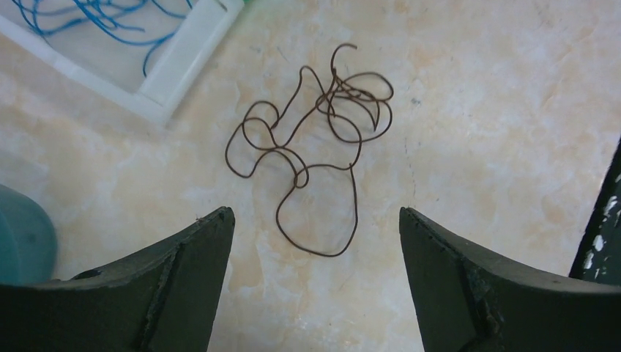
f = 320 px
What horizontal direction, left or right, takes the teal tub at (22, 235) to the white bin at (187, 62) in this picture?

Right.

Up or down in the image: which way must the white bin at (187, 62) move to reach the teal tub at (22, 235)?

Down.

